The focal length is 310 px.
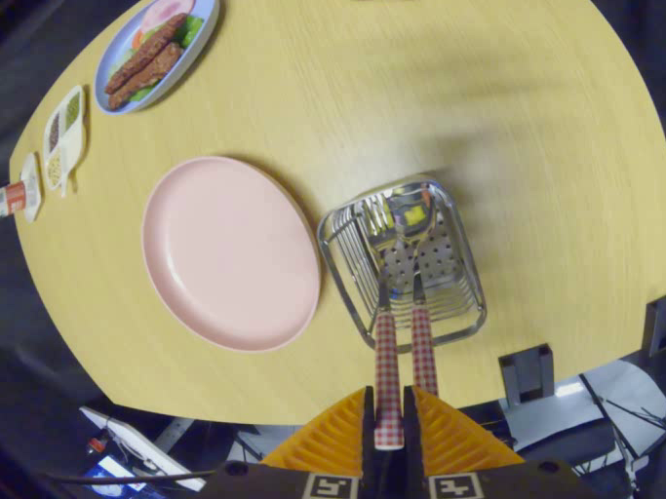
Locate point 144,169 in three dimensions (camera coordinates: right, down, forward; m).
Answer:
(-0.226, -0.105, 0.306)

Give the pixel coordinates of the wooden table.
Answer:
[545, 142]

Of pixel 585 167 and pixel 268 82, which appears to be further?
pixel 268 82

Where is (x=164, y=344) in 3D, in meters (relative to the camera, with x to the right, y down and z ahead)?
(-0.253, 0.150, 0.387)

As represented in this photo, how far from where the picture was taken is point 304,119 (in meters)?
0.247

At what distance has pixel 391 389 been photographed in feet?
0.415

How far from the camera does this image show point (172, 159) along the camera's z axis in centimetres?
29.2

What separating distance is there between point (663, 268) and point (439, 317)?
0.867ft

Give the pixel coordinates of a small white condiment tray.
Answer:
[62, 137]

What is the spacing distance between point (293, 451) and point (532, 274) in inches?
9.85

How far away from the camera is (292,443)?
0.288 feet

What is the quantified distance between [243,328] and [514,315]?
27.7 centimetres

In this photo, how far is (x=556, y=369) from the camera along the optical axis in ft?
0.838

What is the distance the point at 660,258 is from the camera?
0.616ft

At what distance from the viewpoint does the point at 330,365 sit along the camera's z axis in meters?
0.319

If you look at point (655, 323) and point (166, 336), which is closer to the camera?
point (655, 323)

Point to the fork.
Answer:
(388, 375)

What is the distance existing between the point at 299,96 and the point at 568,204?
0.838 feet

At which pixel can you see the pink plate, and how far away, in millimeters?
[230,252], 300 millimeters

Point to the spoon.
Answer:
(423,346)

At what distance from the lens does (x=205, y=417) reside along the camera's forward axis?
43.4 centimetres

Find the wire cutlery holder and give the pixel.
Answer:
(448, 297)
